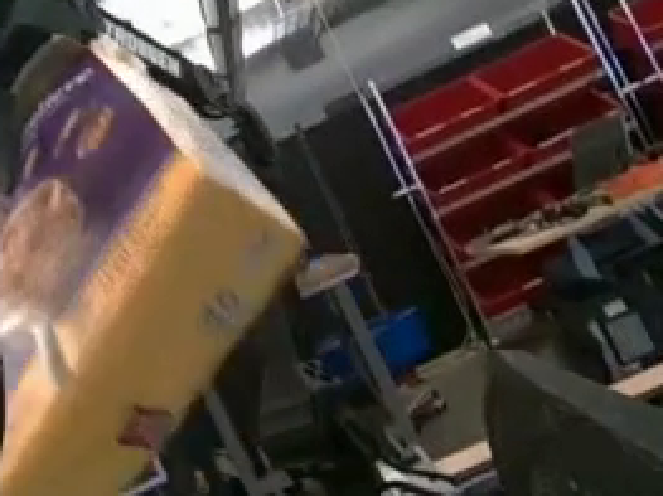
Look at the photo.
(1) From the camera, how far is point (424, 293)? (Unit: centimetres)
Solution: approx. 390.7 centimetres
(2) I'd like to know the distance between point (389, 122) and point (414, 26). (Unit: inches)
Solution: approx. 34.7 inches
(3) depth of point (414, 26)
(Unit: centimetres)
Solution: approx. 458.1 centimetres
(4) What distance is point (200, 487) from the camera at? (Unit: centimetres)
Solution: approx. 291.3 centimetres
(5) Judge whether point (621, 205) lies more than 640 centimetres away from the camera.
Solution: no
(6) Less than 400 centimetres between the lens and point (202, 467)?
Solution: yes
